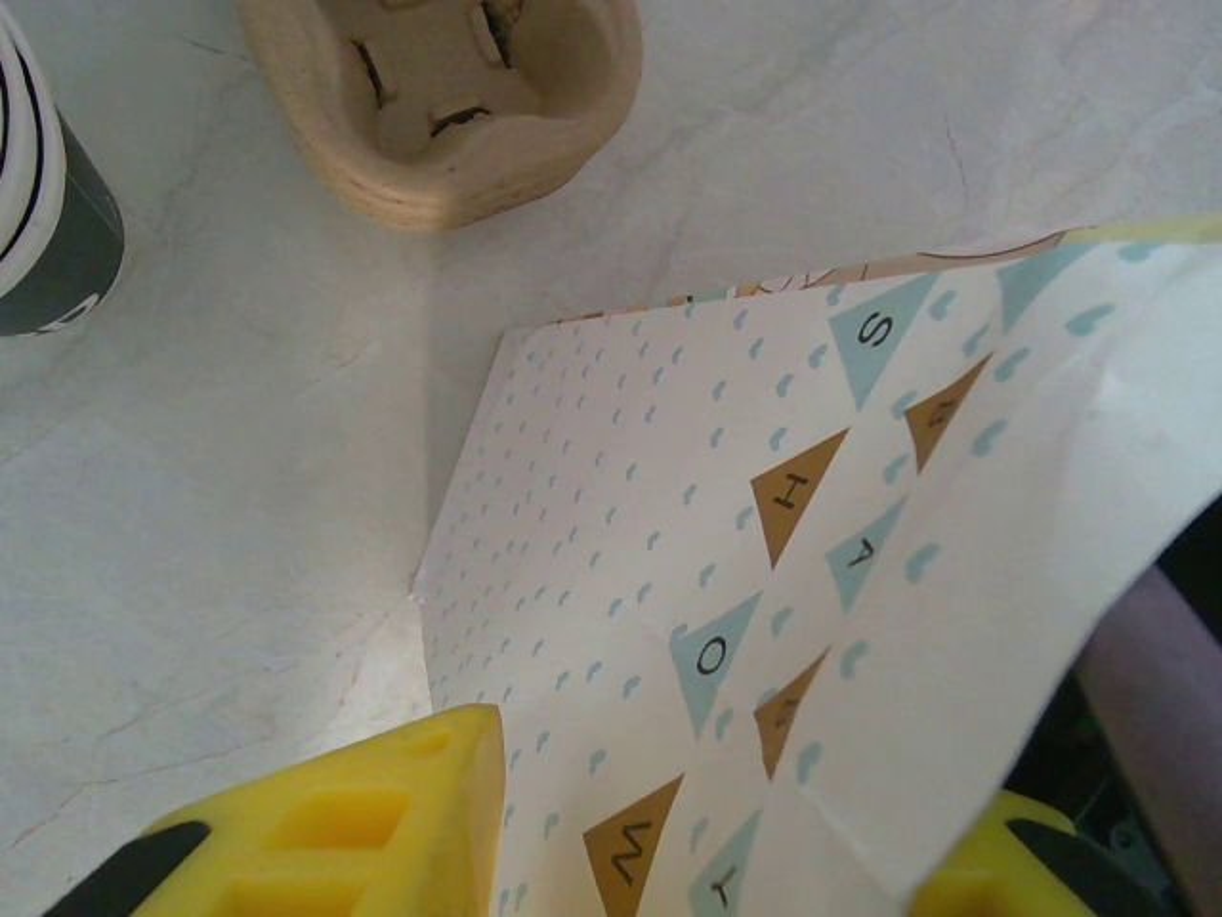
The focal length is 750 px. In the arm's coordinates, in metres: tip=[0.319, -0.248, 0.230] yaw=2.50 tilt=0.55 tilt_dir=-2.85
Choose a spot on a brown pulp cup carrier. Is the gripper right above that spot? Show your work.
Brown pulp cup carrier: pixel (443, 113)
Where the gripper would land: (418, 543)
Error right in the image: about 0.005 m
Error up in the image: about 0.146 m
Image right, in the arm's axes = (cos(yaw), sin(yaw)) = (cos(2.50), sin(2.50)) = (-0.801, 0.598)
Image up, in the arm's axes = (-sin(yaw), cos(yaw)) = (-0.598, -0.801)
Move = error right * image right + error up * image up = 0.005 * (-0.801, 0.598) + 0.146 * (-0.598, -0.801) = (-0.091, -0.114) m
Target = tip + move = (0.319, -0.248) + (-0.091, -0.114) = (0.228, -0.362) m
Length of the move = sqrt((-0.091)^2 + (-0.114)^2) = 0.146 m
Lined up (within 0.02 m)? 0.146 >= 0.02, so no
